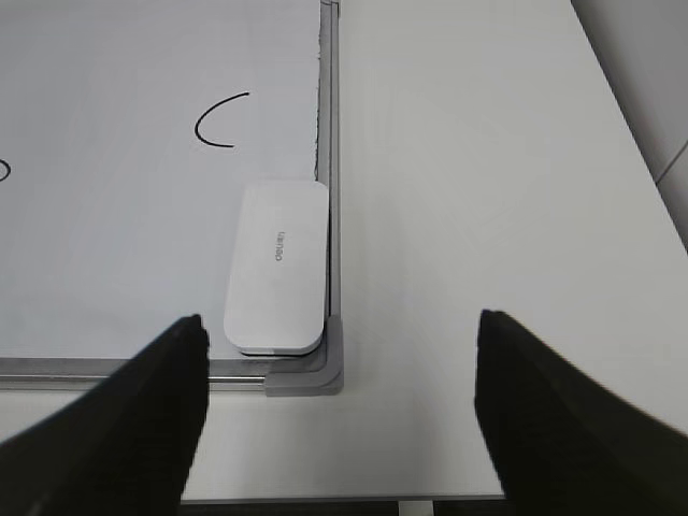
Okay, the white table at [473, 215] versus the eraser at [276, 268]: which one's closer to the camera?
eraser

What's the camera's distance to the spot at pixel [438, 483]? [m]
0.306

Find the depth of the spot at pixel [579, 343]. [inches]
14.1

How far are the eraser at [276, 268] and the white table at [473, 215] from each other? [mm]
168

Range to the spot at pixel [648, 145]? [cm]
47.4

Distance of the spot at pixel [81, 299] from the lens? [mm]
354

